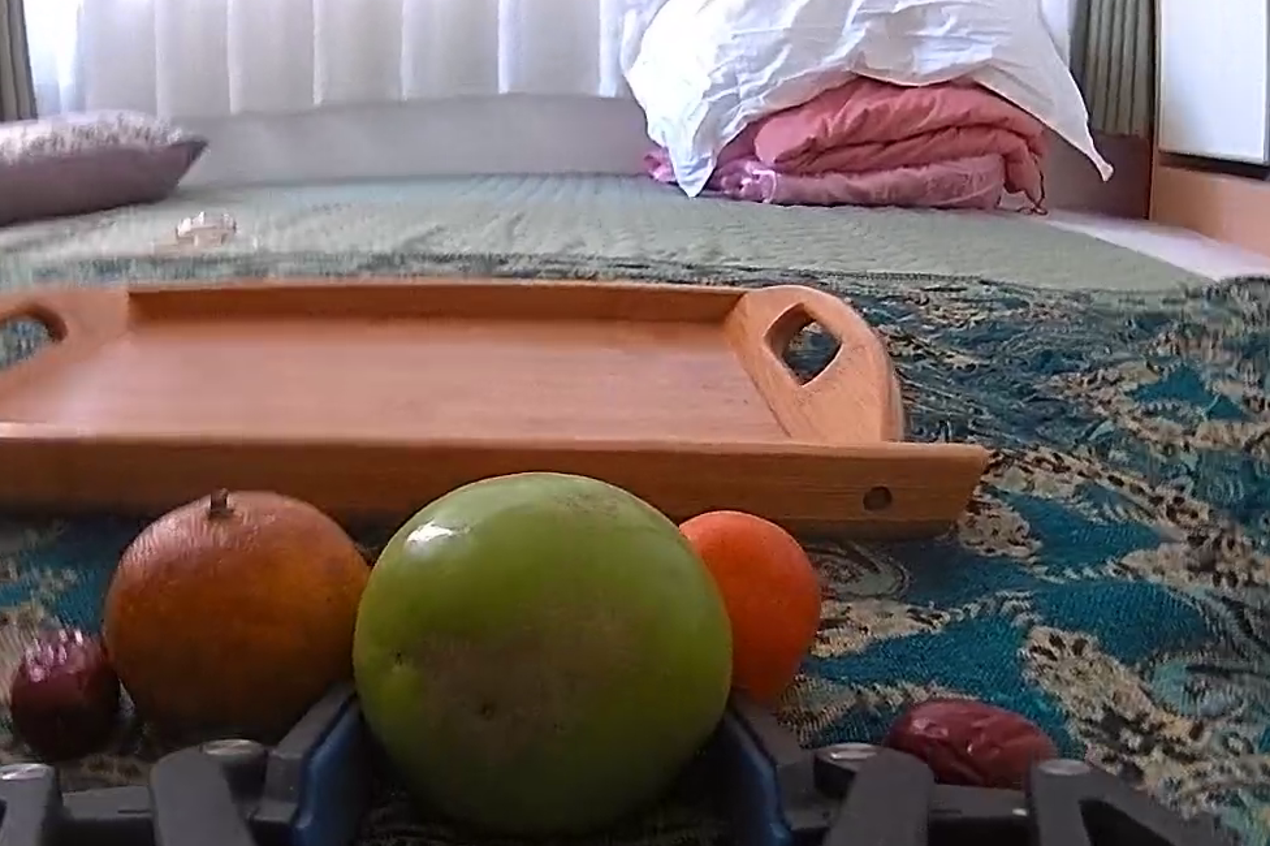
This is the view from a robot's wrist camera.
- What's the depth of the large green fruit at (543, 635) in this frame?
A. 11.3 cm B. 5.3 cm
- A. 11.3 cm
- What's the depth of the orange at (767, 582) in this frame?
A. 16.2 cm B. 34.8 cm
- A. 16.2 cm
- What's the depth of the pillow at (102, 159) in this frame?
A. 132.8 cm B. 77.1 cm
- A. 132.8 cm
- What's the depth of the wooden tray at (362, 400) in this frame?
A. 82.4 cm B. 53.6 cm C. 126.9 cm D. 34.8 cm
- D. 34.8 cm
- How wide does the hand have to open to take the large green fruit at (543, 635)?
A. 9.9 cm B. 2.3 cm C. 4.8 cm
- C. 4.8 cm
